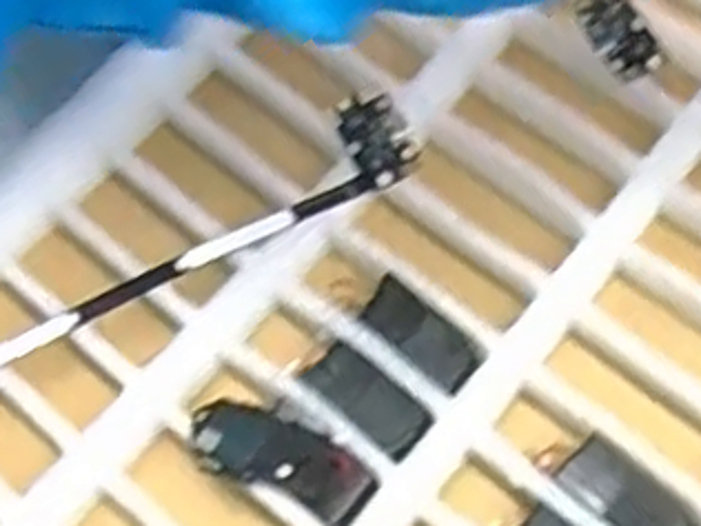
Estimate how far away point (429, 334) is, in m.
0.382
